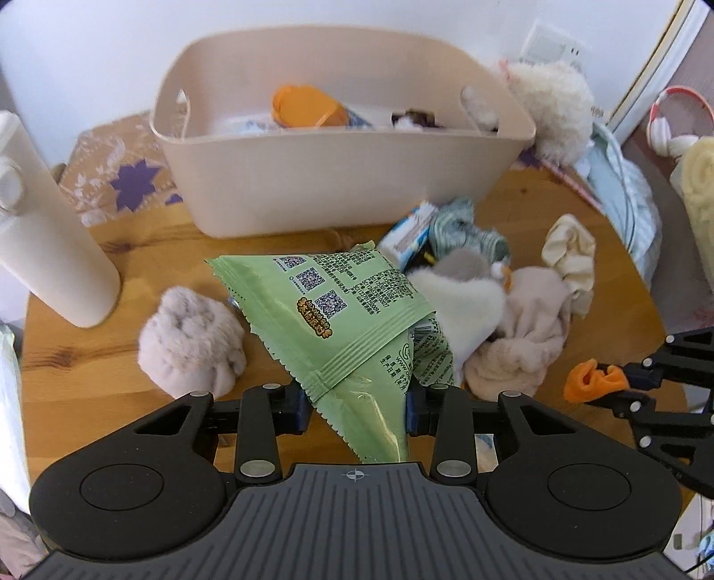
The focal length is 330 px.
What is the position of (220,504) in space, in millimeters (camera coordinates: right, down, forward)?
(-26, 38, 49)

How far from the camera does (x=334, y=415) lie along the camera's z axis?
0.366ft

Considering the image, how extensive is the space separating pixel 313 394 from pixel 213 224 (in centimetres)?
18.6

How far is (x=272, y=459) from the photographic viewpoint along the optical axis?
0.216 ft

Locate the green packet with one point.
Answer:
(338,313)

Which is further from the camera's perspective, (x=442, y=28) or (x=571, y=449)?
(x=442, y=28)

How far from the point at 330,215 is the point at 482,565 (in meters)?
0.25

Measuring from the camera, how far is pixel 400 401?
0.12 meters

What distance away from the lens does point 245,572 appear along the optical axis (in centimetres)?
3.5

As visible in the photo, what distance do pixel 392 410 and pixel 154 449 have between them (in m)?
0.08

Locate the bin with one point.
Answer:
(312, 179)

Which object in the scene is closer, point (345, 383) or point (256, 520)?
point (256, 520)

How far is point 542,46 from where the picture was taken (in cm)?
27.2

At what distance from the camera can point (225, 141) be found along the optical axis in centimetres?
16.5

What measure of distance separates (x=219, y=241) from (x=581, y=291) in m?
0.30

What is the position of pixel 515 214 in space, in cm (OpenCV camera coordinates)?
(15.9, -8.7, 30.8)

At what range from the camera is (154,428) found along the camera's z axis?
0.248 ft

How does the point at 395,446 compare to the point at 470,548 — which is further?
the point at 395,446

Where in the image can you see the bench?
[89,393]

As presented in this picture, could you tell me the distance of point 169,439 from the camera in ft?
0.22
